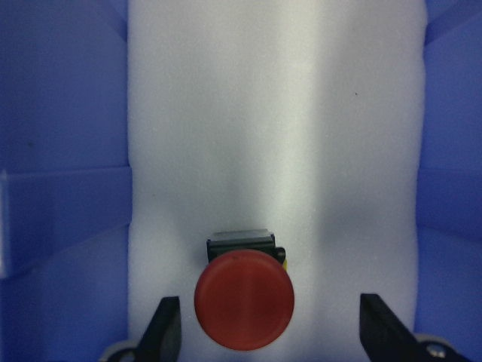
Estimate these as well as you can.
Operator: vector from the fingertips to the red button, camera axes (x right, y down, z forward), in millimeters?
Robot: -11, -12, -20
